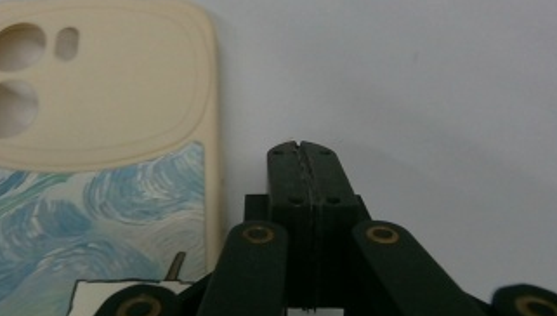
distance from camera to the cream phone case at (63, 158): 10.6cm.
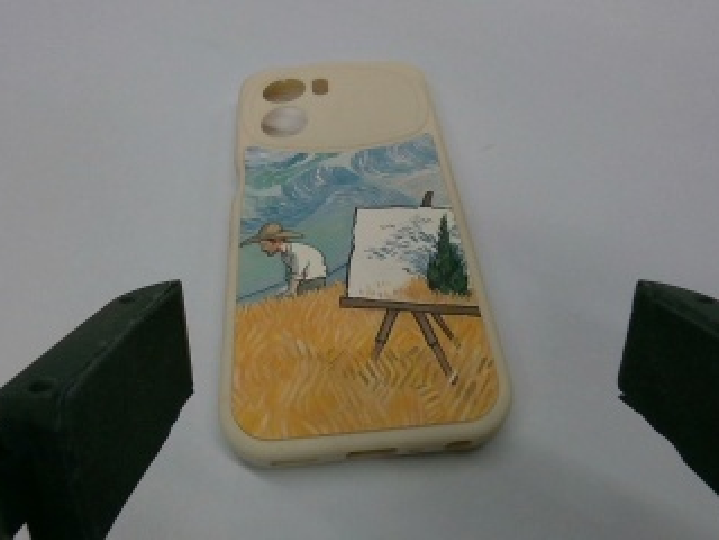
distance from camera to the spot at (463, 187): 19.2cm.
